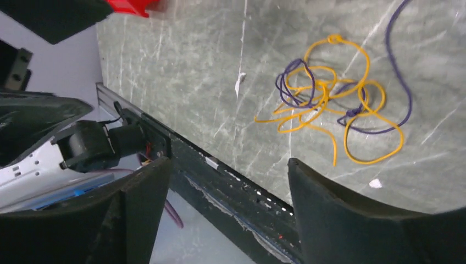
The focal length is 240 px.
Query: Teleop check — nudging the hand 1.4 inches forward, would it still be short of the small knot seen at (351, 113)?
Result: yes
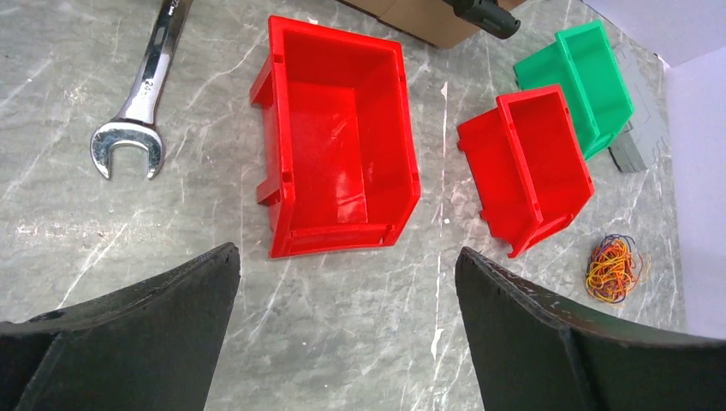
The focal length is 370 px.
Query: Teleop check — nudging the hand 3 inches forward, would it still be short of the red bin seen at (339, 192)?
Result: yes
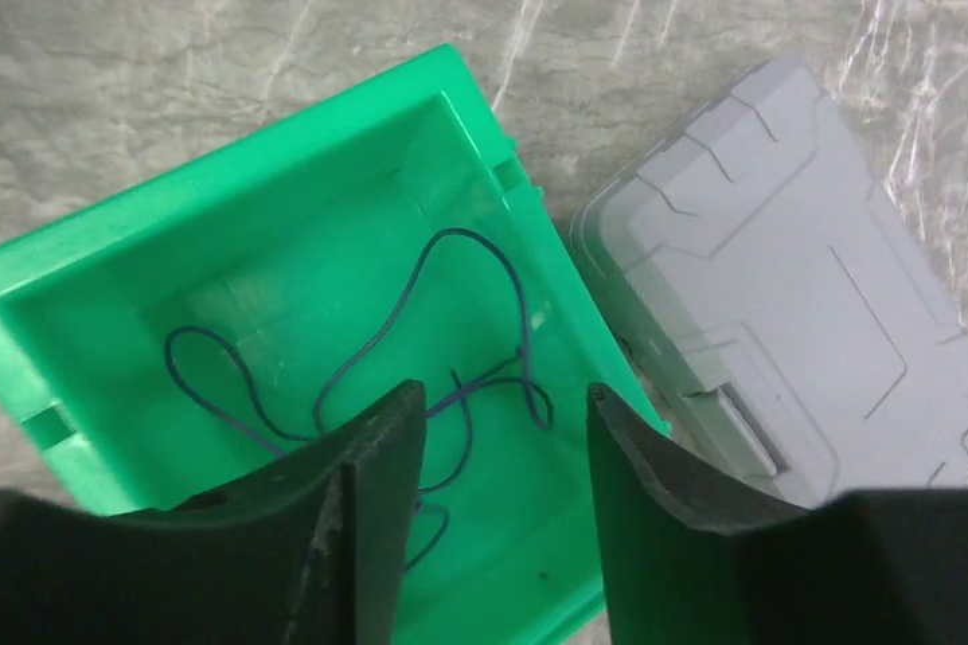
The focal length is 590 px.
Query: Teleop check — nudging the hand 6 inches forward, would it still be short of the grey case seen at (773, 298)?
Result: no
